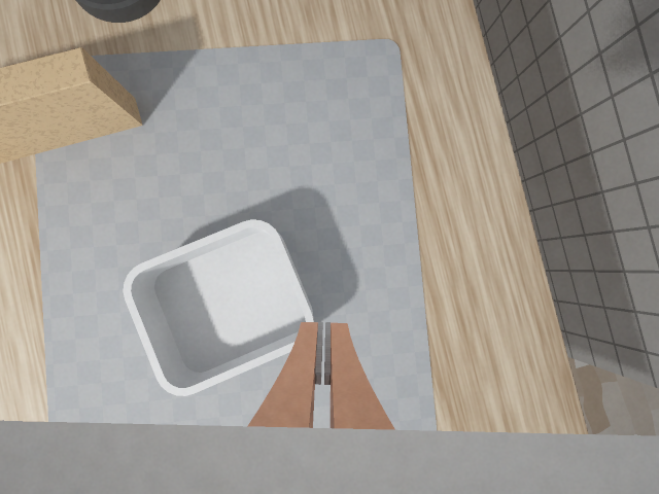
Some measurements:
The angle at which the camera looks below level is 86 deg.
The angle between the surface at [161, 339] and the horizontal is 90 deg.
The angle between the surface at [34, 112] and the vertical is 0 deg.
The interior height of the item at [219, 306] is 45 millimetres.
